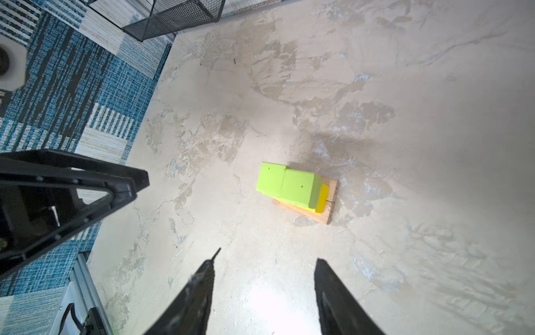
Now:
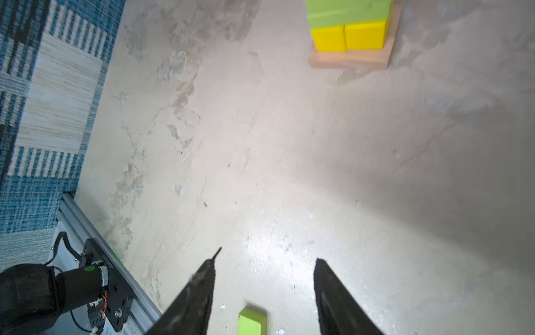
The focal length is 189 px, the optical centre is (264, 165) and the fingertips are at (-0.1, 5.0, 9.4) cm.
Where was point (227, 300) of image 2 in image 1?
out of view
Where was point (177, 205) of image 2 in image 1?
[168, 295]
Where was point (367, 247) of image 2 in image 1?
out of view
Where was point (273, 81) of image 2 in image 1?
[249, 206]
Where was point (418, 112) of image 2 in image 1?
[351, 269]
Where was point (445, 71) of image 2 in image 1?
[369, 240]
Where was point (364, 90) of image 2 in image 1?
[313, 237]
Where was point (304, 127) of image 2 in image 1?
[270, 255]
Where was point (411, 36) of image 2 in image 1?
[346, 202]
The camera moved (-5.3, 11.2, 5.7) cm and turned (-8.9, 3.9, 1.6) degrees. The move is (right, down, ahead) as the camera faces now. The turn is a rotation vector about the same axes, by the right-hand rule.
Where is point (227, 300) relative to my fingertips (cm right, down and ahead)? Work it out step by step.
Match in image 1: out of view, so can't triangulate
Depth by eye ≈ 23.8 cm
Right of the camera ≈ -4.7 cm
Down from the camera ≈ 16.0 cm
From the fingertips = (right, down, depth) − fingertips = (-4.7, 16.0, 23.8) − (-0.1, 5.0, 9.4) = (-4.6, 11.0, 14.4) cm
Between the fingers? no
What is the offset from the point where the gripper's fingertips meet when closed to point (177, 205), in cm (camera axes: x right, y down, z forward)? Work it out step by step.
Match in image 1: (168, 295)
Lens distortion: small, but non-square pixels can throw off triangulation
Depth by eye ≈ 29.9 cm
Right of the camera ≈ -13.7 cm
Down from the camera ≈ 5.9 cm
From the fingertips = (right, down, depth) − fingertips = (-13.7, 5.9, 29.9) − (-0.1, 5.0, 9.4) = (-13.6, 0.9, 20.5) cm
Between the fingers? no
